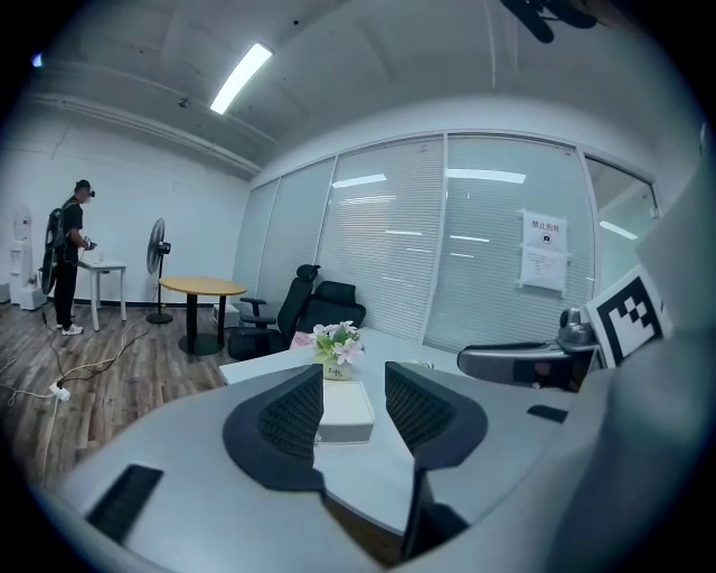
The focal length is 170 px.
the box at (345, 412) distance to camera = 0.3 m
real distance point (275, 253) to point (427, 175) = 1.9 m
